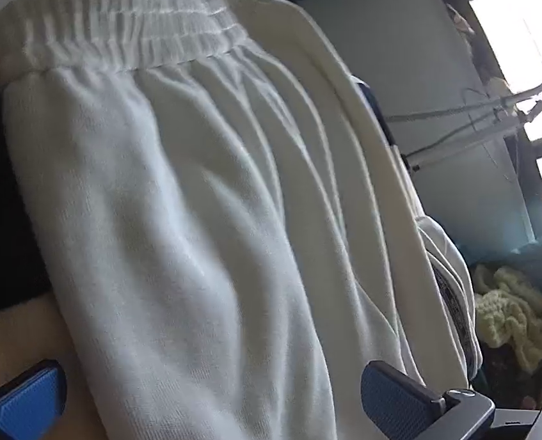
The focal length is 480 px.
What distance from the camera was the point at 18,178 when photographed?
165 millimetres

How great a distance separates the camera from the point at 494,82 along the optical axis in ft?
5.46

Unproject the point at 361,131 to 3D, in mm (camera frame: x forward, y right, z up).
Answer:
(436, 84, 82)

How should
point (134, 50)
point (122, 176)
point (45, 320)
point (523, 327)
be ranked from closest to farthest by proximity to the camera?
point (45, 320) → point (122, 176) → point (134, 50) → point (523, 327)

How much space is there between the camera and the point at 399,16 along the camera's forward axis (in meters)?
1.73

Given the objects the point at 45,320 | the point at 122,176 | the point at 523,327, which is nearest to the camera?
the point at 45,320

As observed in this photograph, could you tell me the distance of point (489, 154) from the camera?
5.640ft

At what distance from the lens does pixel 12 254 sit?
15.5cm

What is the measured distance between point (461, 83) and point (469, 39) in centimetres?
20.1

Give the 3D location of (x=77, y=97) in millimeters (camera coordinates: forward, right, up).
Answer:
(179, -77, 51)

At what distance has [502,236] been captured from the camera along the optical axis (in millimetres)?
1759

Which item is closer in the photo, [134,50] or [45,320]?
[45,320]

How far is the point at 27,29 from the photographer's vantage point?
0.18 m

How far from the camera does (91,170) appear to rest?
17.3 centimetres

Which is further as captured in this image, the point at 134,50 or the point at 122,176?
the point at 134,50

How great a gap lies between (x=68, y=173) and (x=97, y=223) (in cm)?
2.2

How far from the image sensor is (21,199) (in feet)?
0.54

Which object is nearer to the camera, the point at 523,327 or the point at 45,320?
the point at 45,320

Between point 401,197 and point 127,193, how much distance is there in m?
0.31

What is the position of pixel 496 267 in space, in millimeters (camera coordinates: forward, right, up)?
(1649, 847, -161)

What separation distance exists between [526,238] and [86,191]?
1896mm

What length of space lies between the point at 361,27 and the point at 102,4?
1768 mm

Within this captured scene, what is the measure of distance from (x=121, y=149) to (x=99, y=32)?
0.07 m
